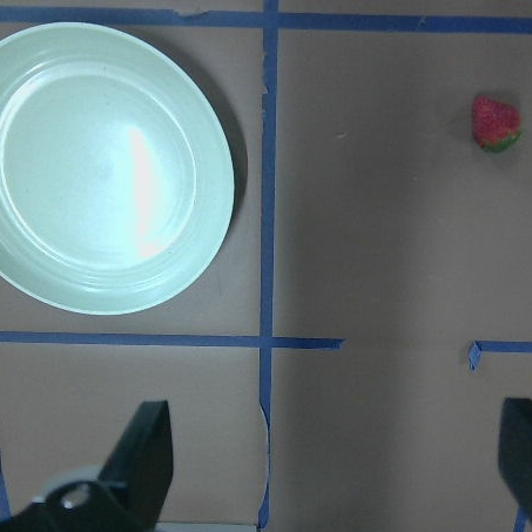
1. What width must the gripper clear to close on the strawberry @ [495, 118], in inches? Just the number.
1.2
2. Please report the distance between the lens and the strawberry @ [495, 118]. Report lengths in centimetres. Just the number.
36.1
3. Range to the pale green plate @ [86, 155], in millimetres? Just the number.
387
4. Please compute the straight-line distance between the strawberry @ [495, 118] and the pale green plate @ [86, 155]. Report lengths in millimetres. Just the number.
281
